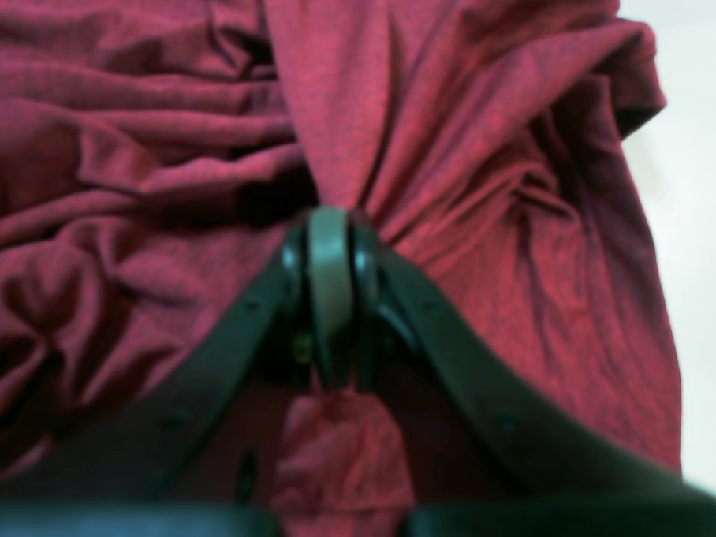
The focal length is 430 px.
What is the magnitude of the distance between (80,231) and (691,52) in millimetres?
295

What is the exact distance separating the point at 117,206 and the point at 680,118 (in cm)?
25.3

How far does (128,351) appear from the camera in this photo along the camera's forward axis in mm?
133

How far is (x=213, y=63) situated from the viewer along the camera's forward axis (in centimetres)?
16.2

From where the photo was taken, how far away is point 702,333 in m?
0.19

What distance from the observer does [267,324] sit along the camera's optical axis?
0.252 feet

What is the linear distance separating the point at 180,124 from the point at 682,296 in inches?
8.43

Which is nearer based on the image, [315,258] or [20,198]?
[315,258]

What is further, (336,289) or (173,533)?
(336,289)

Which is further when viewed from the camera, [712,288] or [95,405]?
[712,288]

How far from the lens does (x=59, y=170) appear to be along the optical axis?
0.14 metres

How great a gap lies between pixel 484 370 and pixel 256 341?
0.121 feet

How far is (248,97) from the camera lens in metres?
0.16

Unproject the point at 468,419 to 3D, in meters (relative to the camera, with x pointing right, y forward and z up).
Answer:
(0.014, 0.057, -0.020)

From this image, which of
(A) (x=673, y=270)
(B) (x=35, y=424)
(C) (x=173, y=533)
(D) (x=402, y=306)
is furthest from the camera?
(A) (x=673, y=270)

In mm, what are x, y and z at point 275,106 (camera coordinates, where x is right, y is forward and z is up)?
(-31, 160, 60)

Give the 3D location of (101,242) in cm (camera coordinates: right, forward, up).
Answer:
(-8.2, 13.6, 0.8)

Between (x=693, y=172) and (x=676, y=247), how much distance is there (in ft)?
0.14

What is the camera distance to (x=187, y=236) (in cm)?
14.7

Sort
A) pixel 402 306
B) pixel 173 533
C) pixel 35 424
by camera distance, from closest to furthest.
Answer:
pixel 173 533 < pixel 402 306 < pixel 35 424

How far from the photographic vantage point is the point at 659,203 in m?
0.20

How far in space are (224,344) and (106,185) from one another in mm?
96

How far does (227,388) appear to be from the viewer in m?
0.06
